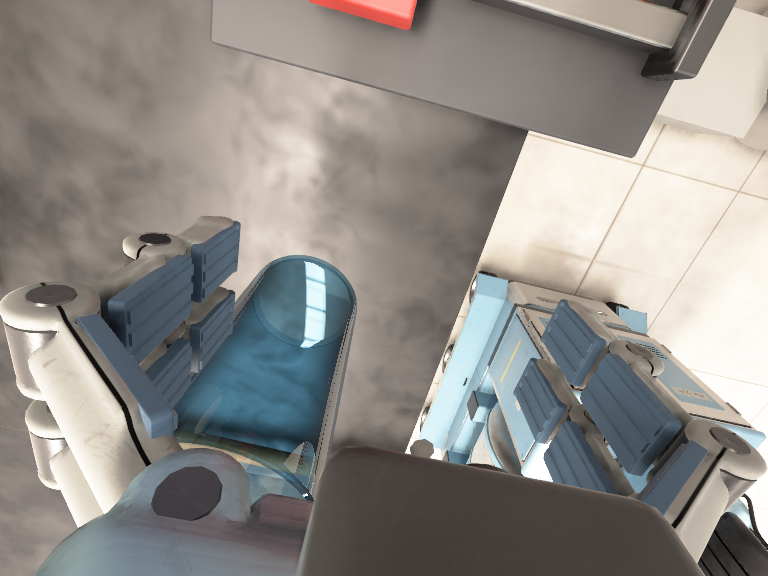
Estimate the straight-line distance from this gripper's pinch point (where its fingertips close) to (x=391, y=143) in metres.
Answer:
0.122

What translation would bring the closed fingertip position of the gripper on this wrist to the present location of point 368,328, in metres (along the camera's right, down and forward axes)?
(-0.014, 0.019, 0.133)

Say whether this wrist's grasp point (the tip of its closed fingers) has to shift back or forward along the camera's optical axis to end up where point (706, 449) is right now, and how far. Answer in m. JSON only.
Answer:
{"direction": "back", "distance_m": 0.066}

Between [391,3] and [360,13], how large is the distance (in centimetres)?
2.2

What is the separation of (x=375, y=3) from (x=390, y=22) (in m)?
0.019

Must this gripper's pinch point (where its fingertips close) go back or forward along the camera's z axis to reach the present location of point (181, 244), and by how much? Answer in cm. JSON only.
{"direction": "back", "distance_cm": 4.3}

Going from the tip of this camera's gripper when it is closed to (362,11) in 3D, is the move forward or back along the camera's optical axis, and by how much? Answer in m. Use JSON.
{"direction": "forward", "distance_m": 0.019}

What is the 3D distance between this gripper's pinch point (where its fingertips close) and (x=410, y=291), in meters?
0.120

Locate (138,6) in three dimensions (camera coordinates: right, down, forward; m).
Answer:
(-0.128, -0.147, 0.199)

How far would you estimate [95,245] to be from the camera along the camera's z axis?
0.259 m

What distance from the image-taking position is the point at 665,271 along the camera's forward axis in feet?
3.984

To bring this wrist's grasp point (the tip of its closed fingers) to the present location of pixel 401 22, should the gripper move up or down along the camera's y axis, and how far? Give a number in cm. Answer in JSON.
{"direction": "up", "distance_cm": 12.9}

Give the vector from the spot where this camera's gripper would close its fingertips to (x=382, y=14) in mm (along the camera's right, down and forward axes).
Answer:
(-3, -128, 14)

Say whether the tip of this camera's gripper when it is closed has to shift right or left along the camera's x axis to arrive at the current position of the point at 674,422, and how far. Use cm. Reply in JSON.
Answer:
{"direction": "right", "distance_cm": 6.6}

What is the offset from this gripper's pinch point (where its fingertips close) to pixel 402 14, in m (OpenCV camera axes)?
(0.005, -0.125, 0.010)

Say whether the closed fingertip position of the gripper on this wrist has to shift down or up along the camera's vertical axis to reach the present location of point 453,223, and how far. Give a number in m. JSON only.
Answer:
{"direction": "up", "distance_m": 0.052}

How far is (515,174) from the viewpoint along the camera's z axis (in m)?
1.097

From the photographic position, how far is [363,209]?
243 millimetres

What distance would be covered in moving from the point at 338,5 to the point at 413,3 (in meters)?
0.035

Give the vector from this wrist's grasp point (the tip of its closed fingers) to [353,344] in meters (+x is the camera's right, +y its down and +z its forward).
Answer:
(-0.026, 0.032, 0.139)
